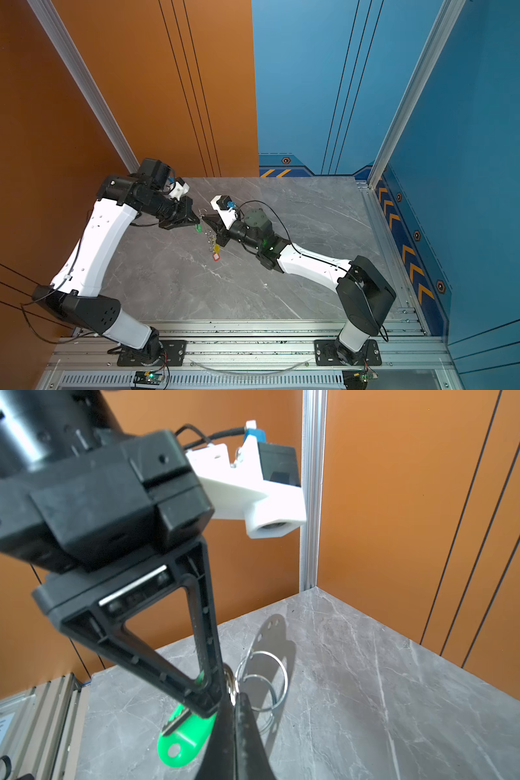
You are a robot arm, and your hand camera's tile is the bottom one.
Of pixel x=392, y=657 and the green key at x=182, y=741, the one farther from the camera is pixel x=392, y=657.
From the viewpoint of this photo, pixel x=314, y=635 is 23 inches away.
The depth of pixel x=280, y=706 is 17 inches.
